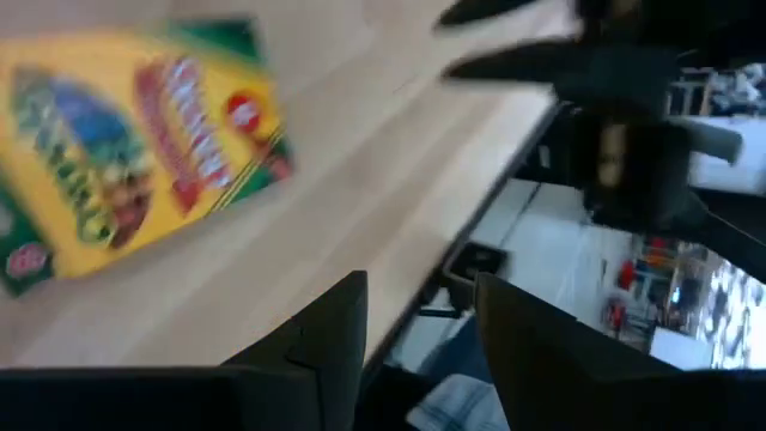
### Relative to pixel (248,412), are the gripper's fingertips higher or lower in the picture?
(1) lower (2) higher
(2) higher

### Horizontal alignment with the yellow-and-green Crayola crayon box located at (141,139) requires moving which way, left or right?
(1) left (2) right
(1) left

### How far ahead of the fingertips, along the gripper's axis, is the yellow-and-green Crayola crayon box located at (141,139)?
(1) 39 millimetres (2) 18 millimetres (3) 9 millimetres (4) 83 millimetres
(1) 39 millimetres

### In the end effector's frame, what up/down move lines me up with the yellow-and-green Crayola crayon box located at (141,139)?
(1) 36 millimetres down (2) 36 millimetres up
(2) 36 millimetres up

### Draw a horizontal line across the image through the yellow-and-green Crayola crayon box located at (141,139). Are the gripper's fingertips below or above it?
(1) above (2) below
(2) below

